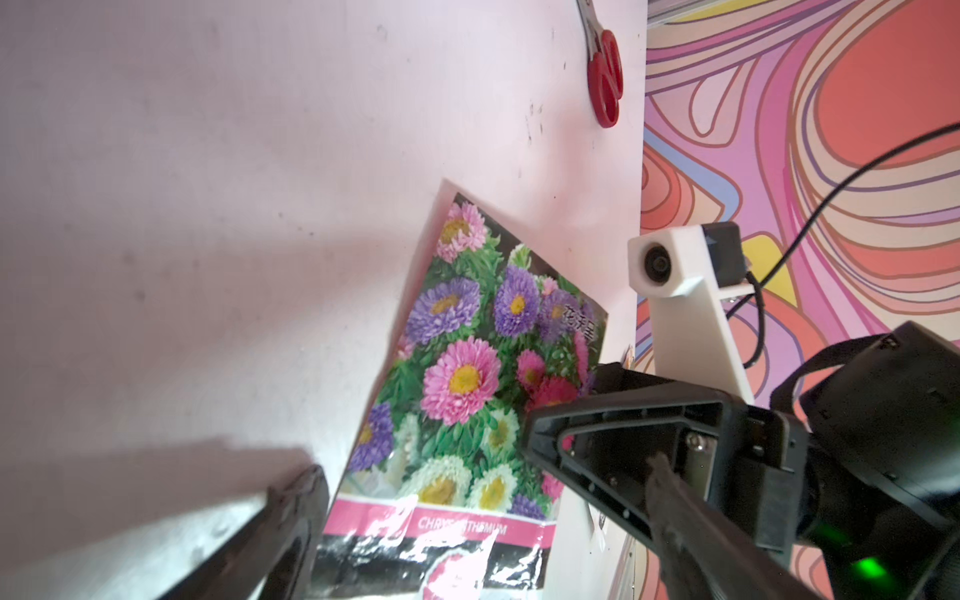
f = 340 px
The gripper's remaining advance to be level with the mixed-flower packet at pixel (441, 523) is 0.016 metres.
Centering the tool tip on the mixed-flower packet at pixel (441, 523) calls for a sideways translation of 0.015 metres left.
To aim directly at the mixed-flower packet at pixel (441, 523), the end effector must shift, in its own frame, down.
